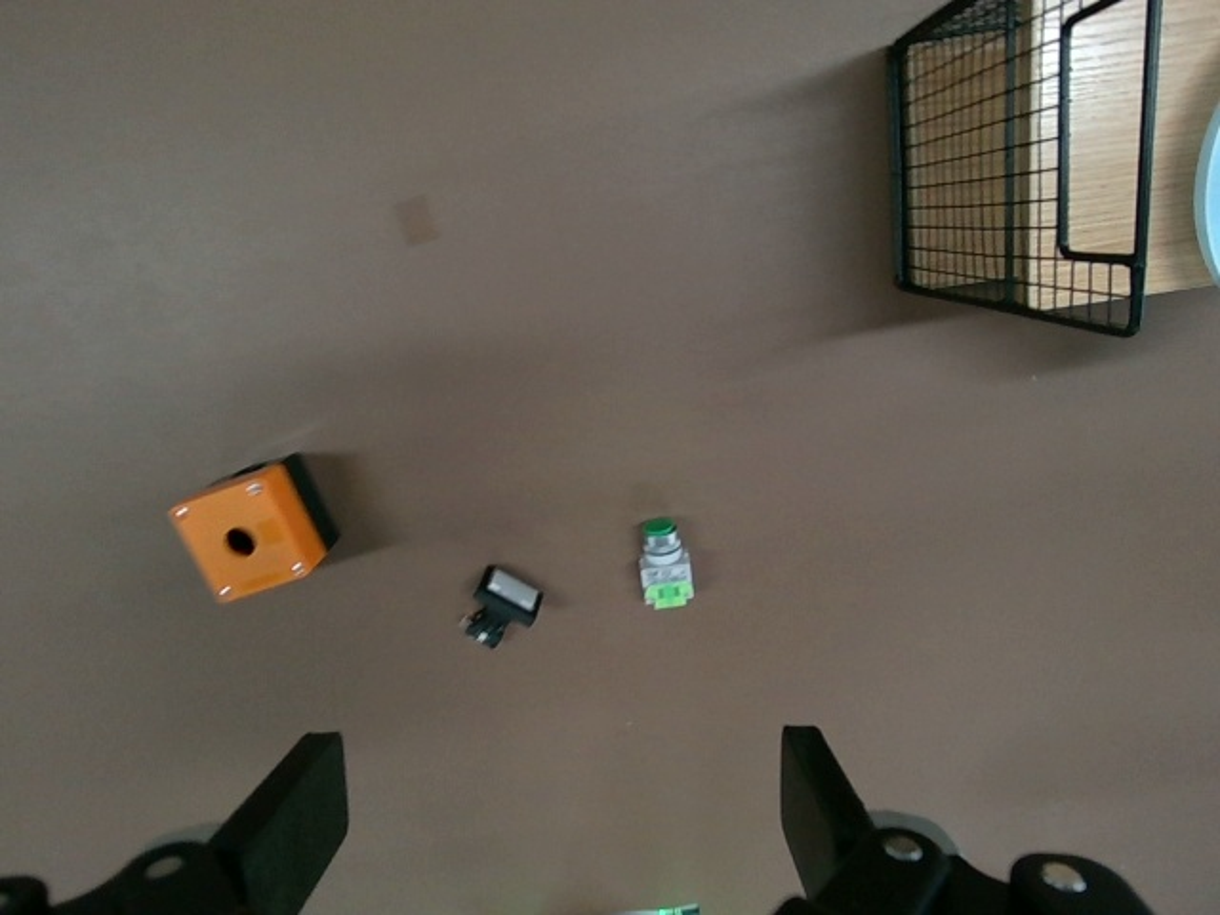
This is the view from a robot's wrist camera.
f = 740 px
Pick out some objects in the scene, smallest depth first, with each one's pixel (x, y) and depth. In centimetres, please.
1. black wire basket: [1022, 130]; 35.4 cm
2. light wooden board: [955, 113]; 43.0 cm
3. orange box: [264, 527]; 50.5 cm
4. small black electronic component: [504, 599]; 56.0 cm

